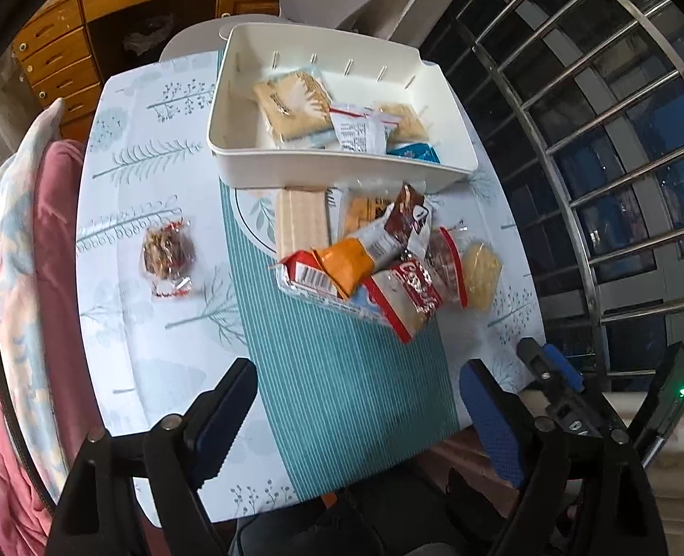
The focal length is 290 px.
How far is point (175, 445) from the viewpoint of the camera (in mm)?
65

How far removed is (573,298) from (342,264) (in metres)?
0.55

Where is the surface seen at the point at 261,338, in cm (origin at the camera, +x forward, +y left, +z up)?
(30.9, 8.8, -6.5)

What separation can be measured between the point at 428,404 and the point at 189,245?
1.160 feet

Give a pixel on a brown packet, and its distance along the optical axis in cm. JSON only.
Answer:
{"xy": [412, 216], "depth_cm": 30.6}

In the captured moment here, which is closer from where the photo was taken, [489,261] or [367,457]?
[367,457]

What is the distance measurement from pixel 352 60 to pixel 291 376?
477mm

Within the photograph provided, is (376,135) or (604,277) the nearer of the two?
(376,135)

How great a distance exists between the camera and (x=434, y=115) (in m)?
0.40

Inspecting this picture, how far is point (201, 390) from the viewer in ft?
0.91

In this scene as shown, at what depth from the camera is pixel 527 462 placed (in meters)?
0.06

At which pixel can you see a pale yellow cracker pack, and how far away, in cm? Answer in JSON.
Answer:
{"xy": [482, 274], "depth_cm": 37.8}

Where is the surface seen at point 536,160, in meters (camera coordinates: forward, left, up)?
(0.499, -0.414, 0.258)

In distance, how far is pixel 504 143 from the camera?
0.57 m

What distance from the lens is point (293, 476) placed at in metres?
0.28

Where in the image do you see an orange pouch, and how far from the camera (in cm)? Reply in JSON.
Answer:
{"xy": [352, 260], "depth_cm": 26.1}

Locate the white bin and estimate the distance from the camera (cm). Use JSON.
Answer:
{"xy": [329, 166], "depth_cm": 30.2}

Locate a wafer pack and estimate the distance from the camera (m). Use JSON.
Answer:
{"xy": [302, 221], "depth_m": 0.335}

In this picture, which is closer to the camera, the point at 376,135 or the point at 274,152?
the point at 274,152

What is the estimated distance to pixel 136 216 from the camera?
0.952ft

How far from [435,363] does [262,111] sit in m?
0.41

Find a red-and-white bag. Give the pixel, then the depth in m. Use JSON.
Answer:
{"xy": [415, 295], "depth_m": 0.285}

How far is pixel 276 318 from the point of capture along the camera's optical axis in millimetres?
318
